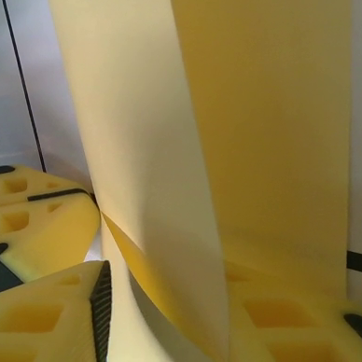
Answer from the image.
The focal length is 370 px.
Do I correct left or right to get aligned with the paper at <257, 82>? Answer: right
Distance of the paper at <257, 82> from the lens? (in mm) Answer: 78
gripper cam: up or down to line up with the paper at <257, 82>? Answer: up
